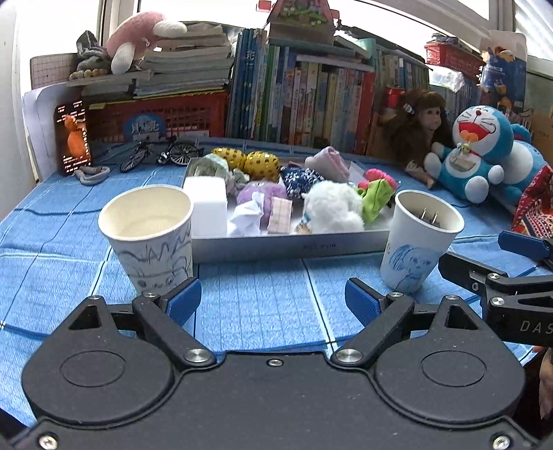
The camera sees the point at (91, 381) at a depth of 39 mm.
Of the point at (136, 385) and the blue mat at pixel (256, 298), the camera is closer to the point at (136, 385).
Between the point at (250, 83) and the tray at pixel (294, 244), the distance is 416 mm.
